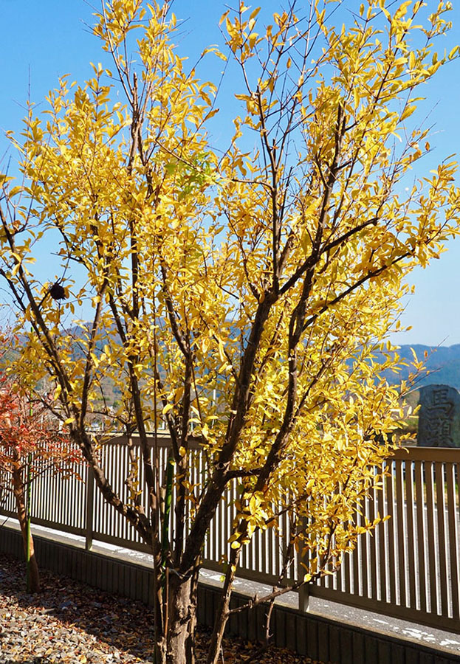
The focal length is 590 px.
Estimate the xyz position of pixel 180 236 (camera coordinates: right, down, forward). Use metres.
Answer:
(-0.18, -0.34, 2.12)

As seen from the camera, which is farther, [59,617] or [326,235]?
[59,617]

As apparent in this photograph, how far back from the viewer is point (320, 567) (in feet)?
7.79

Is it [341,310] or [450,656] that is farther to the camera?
[450,656]

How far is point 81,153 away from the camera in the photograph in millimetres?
2312

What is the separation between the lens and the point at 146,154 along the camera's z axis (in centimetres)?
255

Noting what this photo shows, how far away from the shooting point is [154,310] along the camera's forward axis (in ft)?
7.57

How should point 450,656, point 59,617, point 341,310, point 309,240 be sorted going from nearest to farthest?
1. point 309,240
2. point 341,310
3. point 450,656
4. point 59,617

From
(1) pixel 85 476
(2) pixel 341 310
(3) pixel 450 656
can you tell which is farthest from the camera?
(1) pixel 85 476

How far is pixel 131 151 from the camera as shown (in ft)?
8.31

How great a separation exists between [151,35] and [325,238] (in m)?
1.11

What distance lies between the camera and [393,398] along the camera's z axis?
2416mm

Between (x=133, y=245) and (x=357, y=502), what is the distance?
135 centimetres

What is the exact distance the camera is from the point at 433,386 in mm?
15414

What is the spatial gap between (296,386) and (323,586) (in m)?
2.08

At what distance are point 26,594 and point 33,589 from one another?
0.21 ft

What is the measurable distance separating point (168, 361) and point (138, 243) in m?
0.61

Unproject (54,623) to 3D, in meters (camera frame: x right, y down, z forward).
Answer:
(-1.23, 2.05, 4.16)

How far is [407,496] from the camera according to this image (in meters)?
3.16

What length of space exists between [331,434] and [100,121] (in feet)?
4.85

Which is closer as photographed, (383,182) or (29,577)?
(383,182)

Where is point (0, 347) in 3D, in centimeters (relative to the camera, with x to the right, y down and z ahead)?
(-215, 15, 555)

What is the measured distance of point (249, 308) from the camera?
2391 mm
